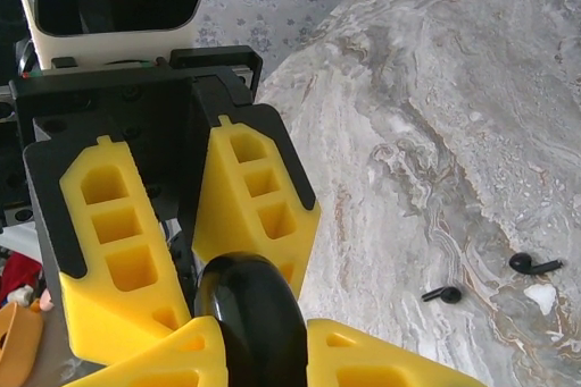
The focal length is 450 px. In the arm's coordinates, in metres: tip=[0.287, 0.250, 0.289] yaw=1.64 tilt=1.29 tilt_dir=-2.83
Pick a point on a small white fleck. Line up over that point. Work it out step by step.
Small white fleck: at (539, 295)
Going straight down, the gripper lands at: (267, 342)
Error right in the image ~ 0.028 m
Error up in the image ~ 0.110 m
Image right, in the arm's axes = (cos(yaw), sin(yaw)) = (cos(1.64), sin(1.64)) = (-0.069, 0.998)
Image up, in the arm's axes = (-sin(yaw), cos(yaw)) = (-0.998, -0.069)
Move = error right * image right + error up * image up = 0.028 * (-0.069, 0.998) + 0.110 * (-0.998, -0.069) = (-0.112, 0.020) m
New position = tip + move = (0.287, 0.250) + (-0.112, 0.020) = (0.175, 0.270) m
Length of the move = sqrt((-0.112)**2 + 0.020**2) = 0.114 m
Already lined up (within 0.02 m)? 0.114 >= 0.02, so no
